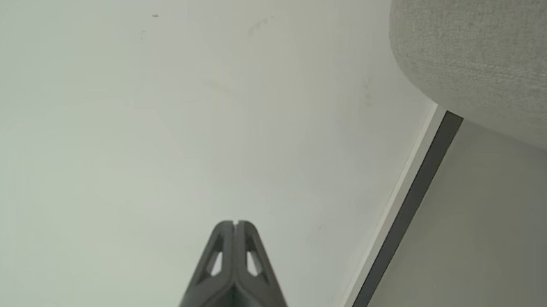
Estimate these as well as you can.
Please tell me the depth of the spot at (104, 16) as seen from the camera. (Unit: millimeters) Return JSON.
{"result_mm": 541}

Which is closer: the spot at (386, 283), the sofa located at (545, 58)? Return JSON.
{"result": "sofa located at (545, 58)"}

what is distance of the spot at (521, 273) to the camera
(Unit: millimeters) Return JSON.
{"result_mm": 513}

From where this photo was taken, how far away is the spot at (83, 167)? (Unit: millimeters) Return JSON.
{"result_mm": 610}

